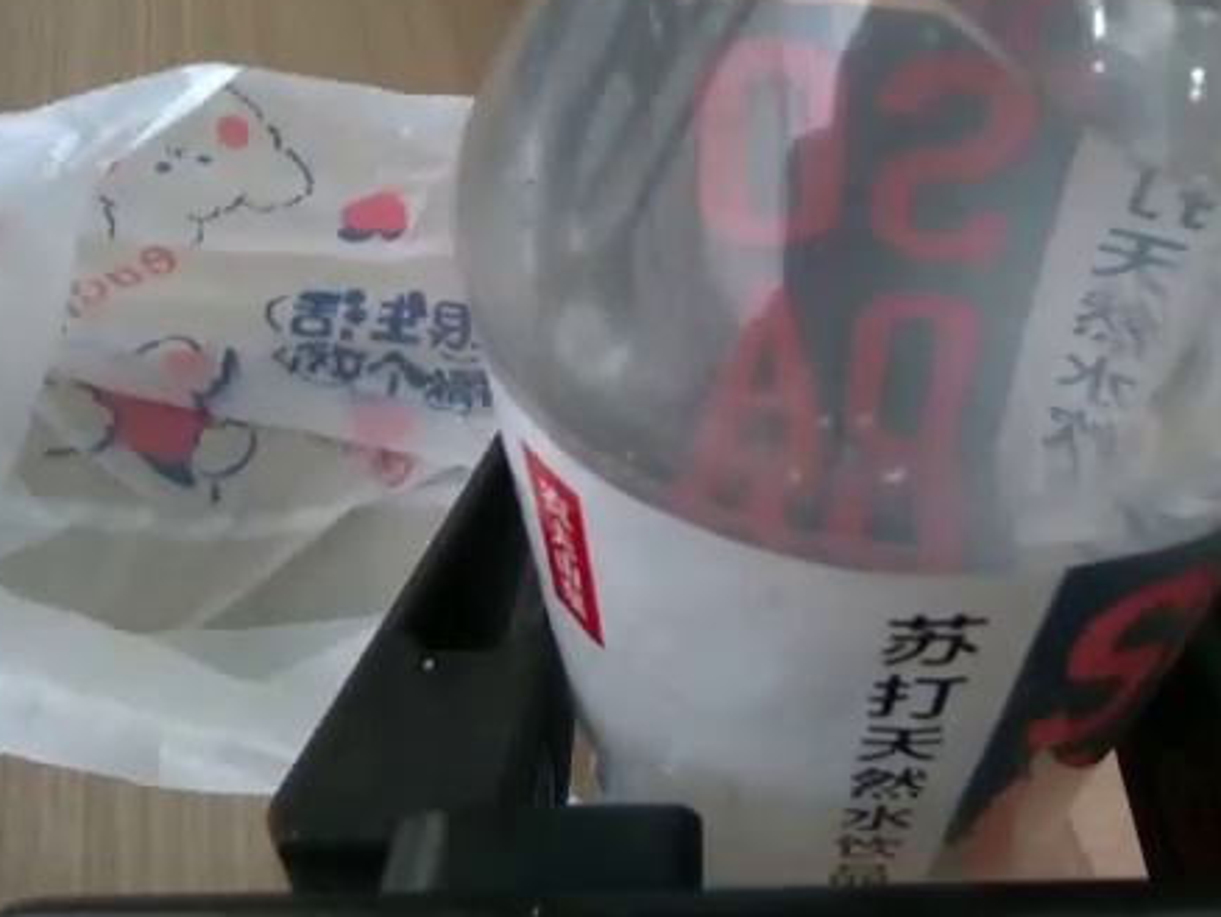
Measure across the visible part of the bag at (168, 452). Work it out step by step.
Physical size ≈ 21.6 cm
Opposite edges: (168, 73), (168, 784)
Size in the image = 784 − 73 = 711 px
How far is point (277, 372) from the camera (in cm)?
36.1
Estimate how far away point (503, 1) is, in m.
0.599
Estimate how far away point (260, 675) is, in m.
0.291
